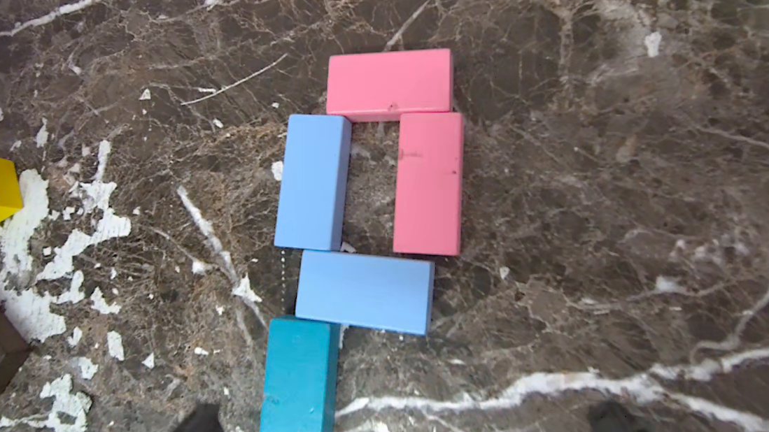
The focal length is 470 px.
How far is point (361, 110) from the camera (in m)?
0.226
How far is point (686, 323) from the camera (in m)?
0.195
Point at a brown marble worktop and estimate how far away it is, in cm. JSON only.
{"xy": [681, 106], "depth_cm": 21.0}
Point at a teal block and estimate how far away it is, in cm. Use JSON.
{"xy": [298, 395], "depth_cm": 20.8}
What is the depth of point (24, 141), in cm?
28.3
